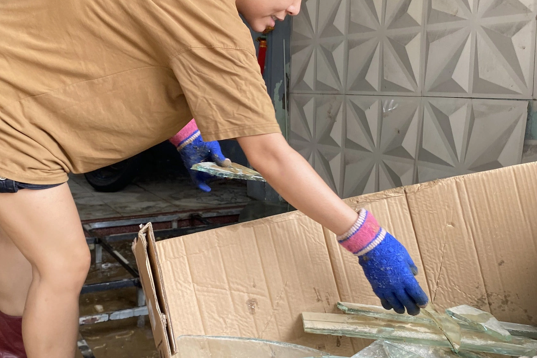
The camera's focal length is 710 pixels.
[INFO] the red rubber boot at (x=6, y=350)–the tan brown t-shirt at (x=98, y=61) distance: 0.8 m
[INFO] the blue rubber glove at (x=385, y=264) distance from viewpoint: 1.3 m
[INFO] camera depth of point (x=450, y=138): 2.4 m
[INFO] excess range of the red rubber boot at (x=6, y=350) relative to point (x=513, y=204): 0.3 m
